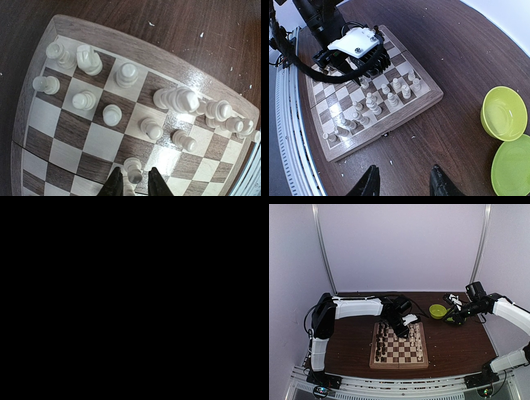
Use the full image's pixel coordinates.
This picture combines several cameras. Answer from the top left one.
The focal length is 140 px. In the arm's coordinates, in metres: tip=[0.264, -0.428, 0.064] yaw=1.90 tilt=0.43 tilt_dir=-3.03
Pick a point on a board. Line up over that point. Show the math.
Board: at (163, 65)
Where the gripper would land: (135, 172)
Error right in the image ≈ 0.026 m
Error up in the image ≈ 0.086 m
Image right, in the arm's axes = (cos(yaw), sin(yaw)) = (cos(1.90), sin(1.90)) = (-0.323, 0.946)
Image up, in the arm's axes = (-sin(yaw), cos(yaw)) = (-0.946, -0.323)
Move = error right × image right + error up × image up = 0.026 × (-0.323, 0.946) + 0.086 × (-0.946, -0.323) = (-0.090, -0.003) m
Goal = tip + move = (0.264, -0.428) + (-0.090, -0.003) = (0.174, -0.431) m
Distance to move = √((-0.090)² + (-0.003)²) = 0.090 m
Lined up to begin with (within 0.02 m)? 0.090 ≥ 0.02, so no
